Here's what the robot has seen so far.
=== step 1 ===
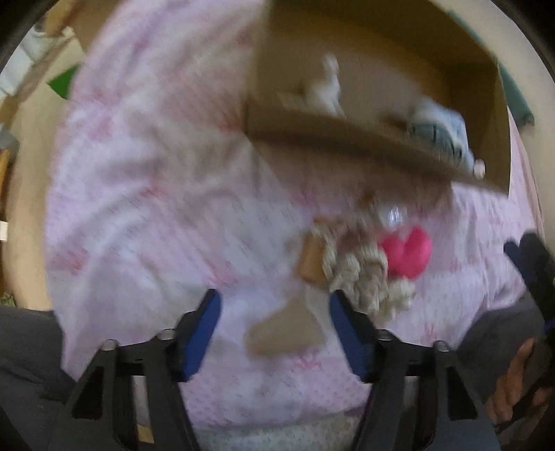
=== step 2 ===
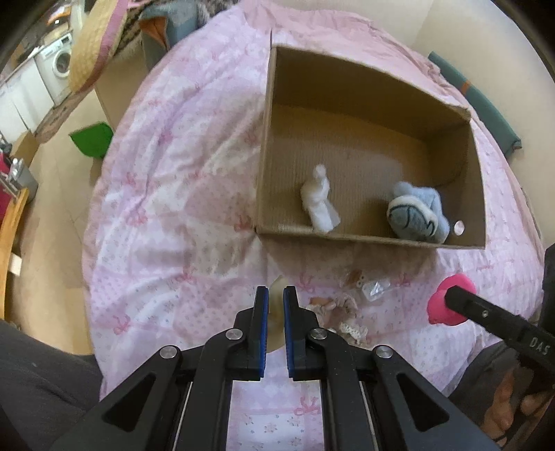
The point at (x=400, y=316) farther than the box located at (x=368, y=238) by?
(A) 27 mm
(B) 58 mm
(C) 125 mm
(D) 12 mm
B
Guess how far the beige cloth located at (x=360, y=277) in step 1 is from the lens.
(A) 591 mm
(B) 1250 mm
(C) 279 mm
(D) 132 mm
D
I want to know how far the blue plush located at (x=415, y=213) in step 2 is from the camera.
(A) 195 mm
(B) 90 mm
A
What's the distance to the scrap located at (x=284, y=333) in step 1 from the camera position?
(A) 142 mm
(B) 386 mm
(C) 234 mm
A
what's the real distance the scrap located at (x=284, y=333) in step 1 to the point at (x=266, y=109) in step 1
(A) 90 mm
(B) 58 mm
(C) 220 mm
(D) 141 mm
D
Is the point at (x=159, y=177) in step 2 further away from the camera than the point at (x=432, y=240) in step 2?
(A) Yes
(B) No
A
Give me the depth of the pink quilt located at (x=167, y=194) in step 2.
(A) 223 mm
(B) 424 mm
A
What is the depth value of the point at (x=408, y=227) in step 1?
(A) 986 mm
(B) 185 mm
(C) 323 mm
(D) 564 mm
B
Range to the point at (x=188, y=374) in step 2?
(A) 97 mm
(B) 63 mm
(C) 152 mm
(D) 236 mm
B
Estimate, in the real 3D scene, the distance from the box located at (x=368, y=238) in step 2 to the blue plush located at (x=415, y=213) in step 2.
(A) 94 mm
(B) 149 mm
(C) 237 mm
A
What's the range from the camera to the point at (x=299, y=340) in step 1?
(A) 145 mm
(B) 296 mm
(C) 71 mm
A
